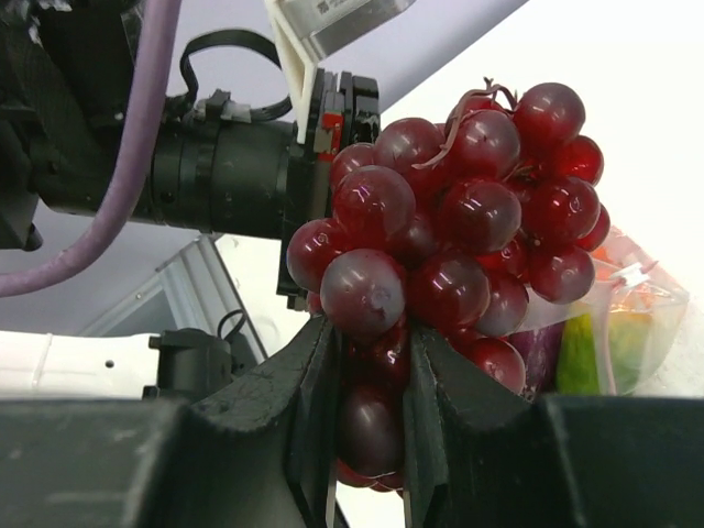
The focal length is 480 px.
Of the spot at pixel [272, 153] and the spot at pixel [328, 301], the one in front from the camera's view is the spot at pixel [328, 301].
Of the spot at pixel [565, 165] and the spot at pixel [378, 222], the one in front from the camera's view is the spot at pixel [378, 222].
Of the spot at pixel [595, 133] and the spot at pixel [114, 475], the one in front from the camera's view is the spot at pixel [114, 475].
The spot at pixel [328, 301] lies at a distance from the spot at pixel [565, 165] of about 83mm.
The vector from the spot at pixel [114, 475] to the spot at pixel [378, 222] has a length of 88mm.
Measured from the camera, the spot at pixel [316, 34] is 170mm away.
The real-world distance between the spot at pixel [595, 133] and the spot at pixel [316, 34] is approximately 467mm.
